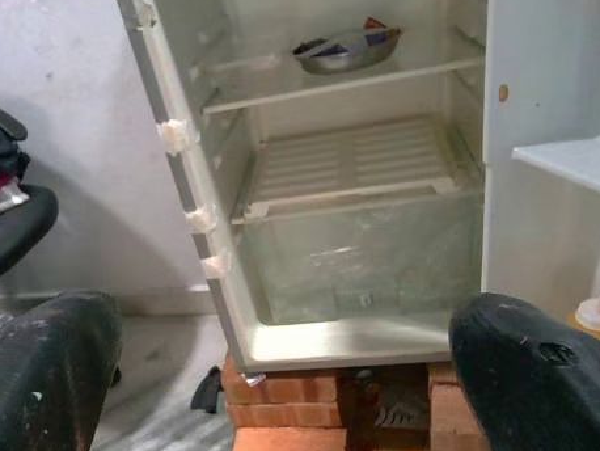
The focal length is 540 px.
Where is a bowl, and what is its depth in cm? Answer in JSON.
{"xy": [345, 53], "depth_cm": 73.2}
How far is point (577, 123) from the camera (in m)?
0.49
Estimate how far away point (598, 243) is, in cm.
51.8
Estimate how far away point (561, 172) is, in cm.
46.1
